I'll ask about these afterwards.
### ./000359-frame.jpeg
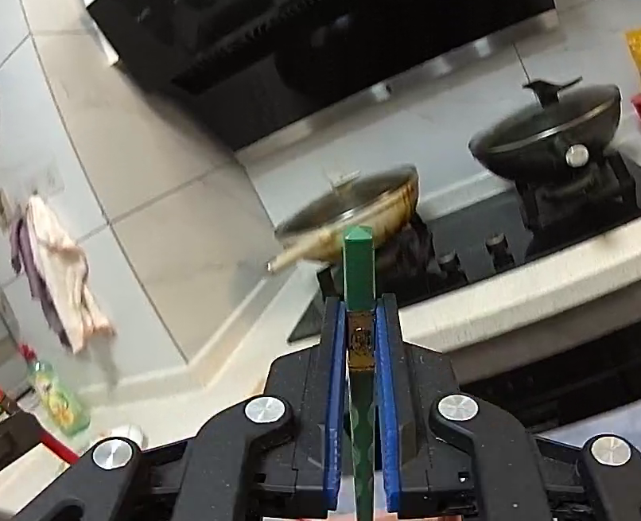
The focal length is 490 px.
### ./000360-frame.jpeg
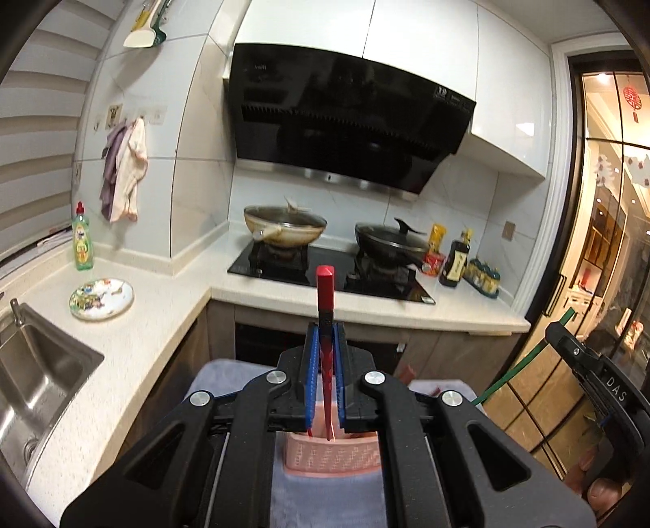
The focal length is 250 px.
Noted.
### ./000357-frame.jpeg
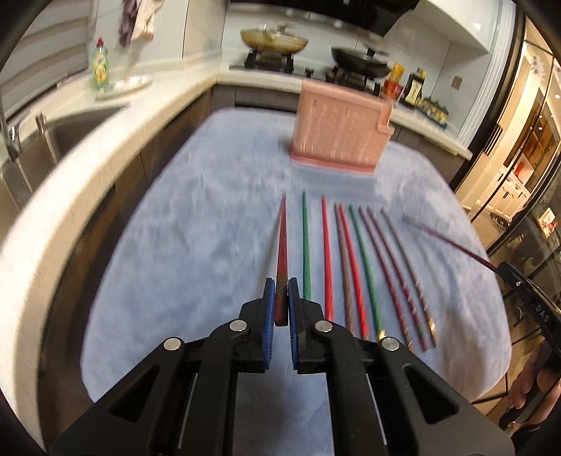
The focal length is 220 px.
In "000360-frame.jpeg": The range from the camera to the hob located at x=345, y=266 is 42 inches.
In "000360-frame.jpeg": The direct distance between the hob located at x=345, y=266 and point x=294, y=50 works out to 34 inches.
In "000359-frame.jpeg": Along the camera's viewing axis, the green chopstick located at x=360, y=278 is 5 inches out.
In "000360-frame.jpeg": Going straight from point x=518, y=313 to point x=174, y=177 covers 58 inches.
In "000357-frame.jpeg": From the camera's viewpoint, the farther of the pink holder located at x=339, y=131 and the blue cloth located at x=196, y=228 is the pink holder.
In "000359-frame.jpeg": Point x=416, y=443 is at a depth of 3 inches.
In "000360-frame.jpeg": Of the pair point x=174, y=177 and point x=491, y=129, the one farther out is point x=491, y=129.
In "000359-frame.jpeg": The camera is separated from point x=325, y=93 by 45 inches.
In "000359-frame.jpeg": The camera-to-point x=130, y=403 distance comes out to 39 inches.
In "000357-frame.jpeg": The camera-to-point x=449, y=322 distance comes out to 9 inches.
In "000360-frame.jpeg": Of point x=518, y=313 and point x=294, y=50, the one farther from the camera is point x=518, y=313.
